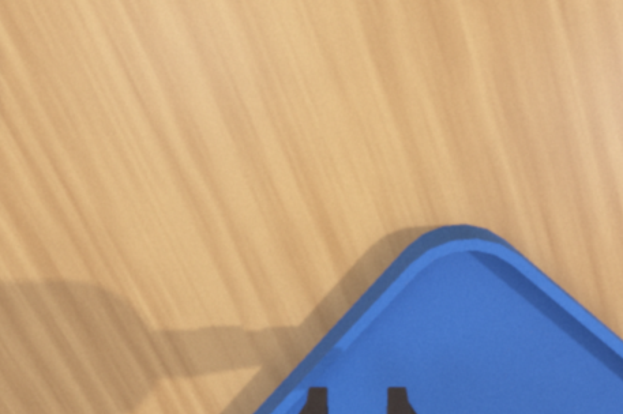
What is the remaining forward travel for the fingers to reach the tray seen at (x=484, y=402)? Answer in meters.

0.041 m along the approach axis.

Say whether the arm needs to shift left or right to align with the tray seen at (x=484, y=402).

Easy: right.

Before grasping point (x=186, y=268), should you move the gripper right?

No

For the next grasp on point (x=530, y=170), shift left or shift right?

Right, that's it.

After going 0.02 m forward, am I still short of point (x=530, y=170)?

Yes

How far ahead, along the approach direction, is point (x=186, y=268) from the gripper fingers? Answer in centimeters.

I'd say 4.5 cm.

